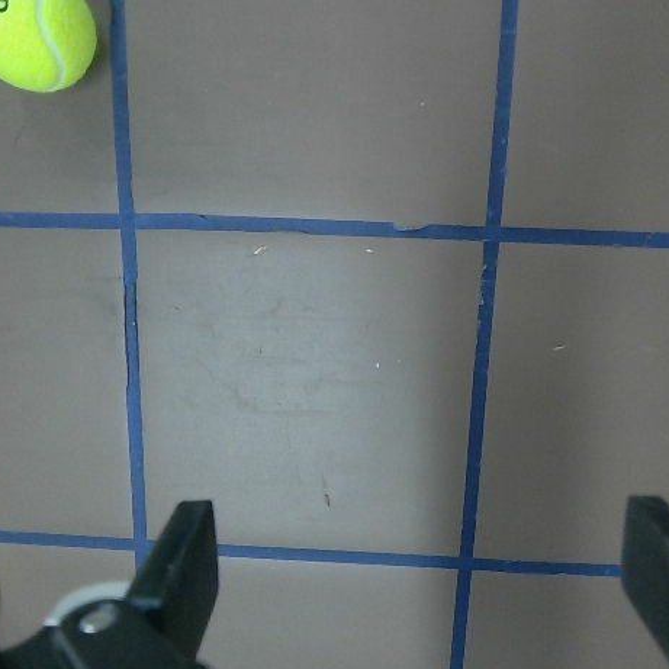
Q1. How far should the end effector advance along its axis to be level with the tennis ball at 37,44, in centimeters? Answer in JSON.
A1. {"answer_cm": 23.7}

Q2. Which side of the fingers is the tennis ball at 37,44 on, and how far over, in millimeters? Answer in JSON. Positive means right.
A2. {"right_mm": -196}

